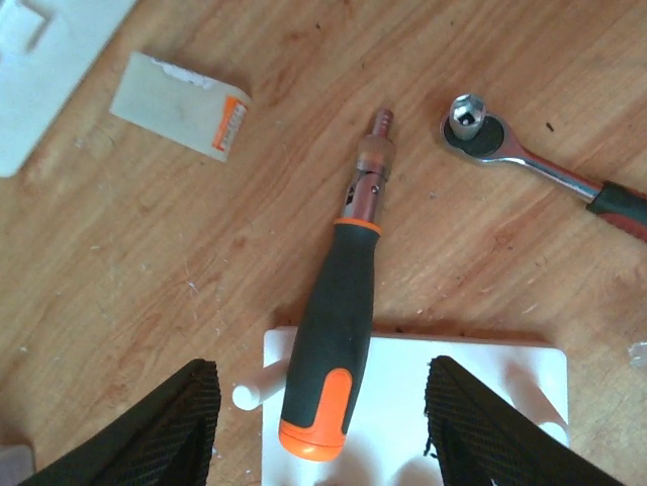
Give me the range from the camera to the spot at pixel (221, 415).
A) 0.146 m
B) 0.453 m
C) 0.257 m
C
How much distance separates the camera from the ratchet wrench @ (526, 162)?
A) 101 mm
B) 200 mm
B
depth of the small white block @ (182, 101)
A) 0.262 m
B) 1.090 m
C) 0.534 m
A
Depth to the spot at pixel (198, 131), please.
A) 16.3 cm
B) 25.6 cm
B
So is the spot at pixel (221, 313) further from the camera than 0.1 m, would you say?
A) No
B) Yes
B
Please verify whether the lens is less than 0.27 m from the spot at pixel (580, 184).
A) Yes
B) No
A
